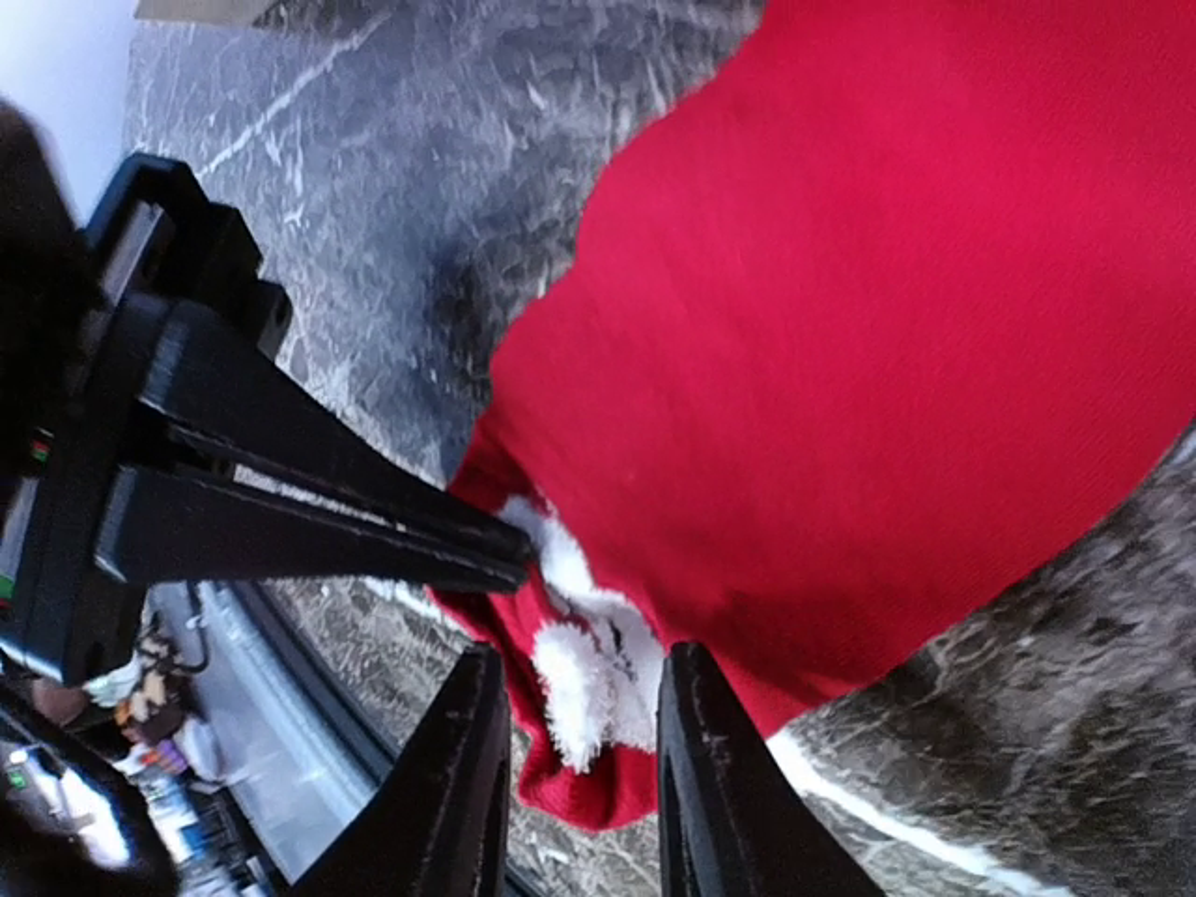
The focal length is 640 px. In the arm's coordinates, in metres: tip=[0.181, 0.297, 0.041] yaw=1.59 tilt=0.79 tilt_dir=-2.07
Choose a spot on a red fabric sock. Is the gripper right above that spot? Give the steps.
Red fabric sock: at (862, 350)
Spot straight below the gripper: (695, 607)
Offset right in the image ≈ 0.024 m
Offset up in the image ≈ 0.043 m
Image right, in the arm's axes = (cos(yaw), sin(yaw)) = (cos(1.59), sin(1.59)) = (-0.019, 1.000)
Image up, in the arm's axes = (-sin(yaw), cos(yaw)) = (-1.000, -0.019)
Move = offset right * image right + offset up * image up = 0.024 * (-0.019, 1.000) + 0.043 * (-1.000, -0.019) = (-0.043, 0.023) m
Goal = tip + move = (0.181, 0.297) + (-0.043, 0.023) = (0.138, 0.320) m
Distance to move = sqrt((-0.043)^2 + 0.023^2) = 0.049 m
Lined up (within 0.02 m)? 0.049 >= 0.02, so no
